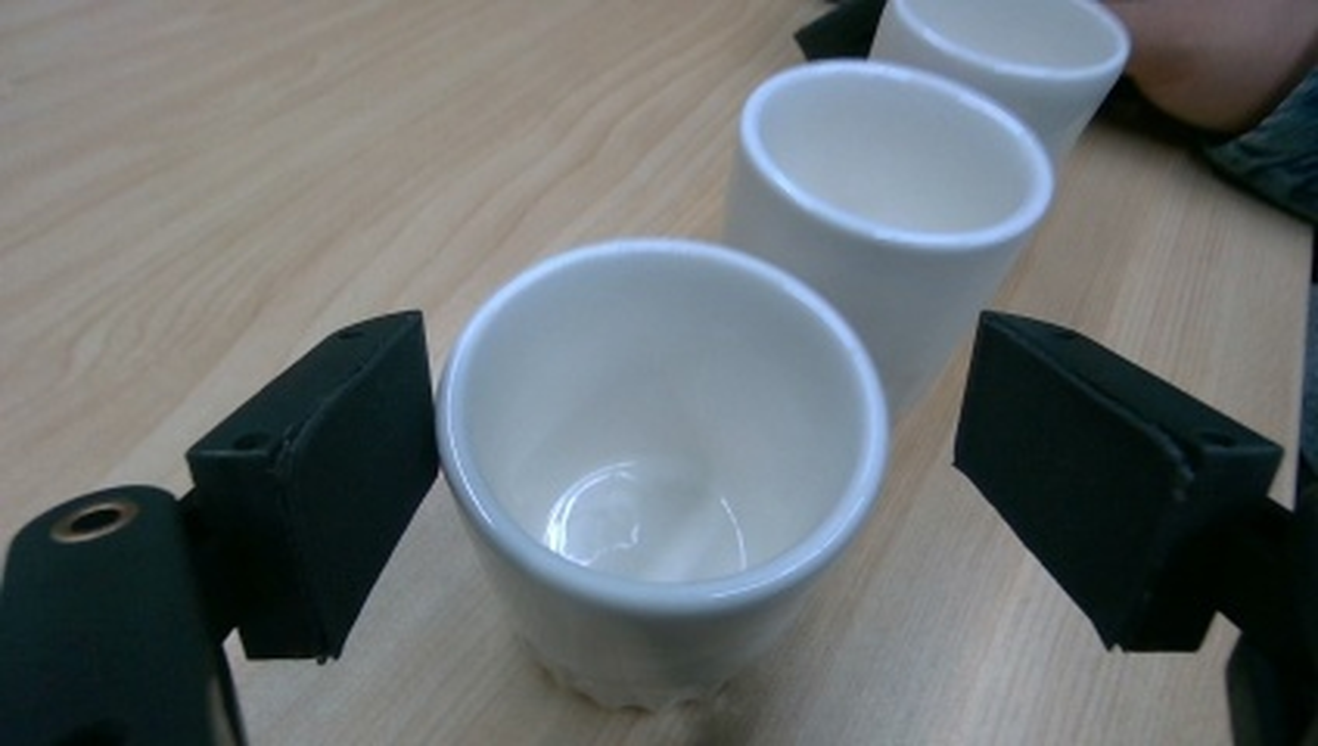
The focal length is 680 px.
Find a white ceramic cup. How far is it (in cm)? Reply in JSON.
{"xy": [890, 184], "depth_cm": 16.3}
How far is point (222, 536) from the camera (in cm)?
6.6
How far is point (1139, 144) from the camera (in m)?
0.270
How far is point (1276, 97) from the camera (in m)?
0.235
